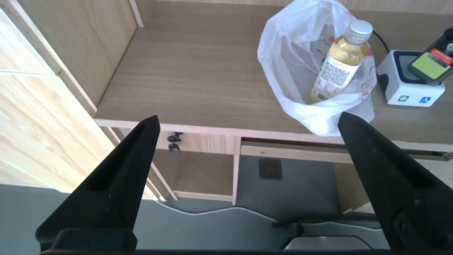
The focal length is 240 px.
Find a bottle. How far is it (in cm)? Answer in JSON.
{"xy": [348, 52], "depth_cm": 40.4}
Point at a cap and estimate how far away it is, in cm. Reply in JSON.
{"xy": [359, 30], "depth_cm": 37.8}
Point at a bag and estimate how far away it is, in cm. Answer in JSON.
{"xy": [302, 29], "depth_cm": 59.6}
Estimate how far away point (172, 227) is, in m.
1.034
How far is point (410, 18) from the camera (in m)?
0.704
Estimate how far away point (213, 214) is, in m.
1.064
